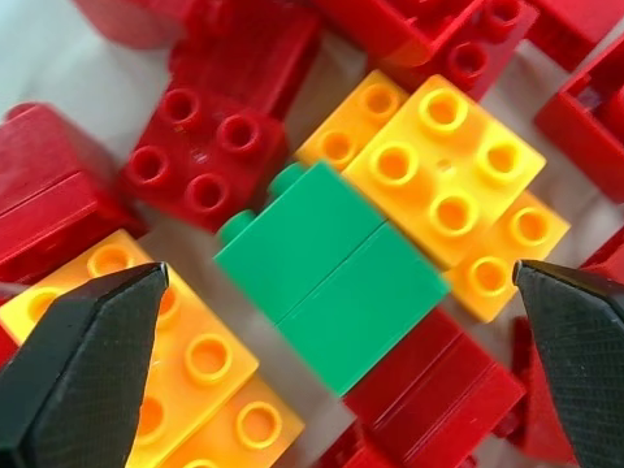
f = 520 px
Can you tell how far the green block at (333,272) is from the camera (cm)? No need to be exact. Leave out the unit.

11

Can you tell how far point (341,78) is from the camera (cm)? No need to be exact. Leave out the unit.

14

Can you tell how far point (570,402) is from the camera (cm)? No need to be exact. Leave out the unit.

8

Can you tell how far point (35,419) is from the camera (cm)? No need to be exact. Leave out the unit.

6

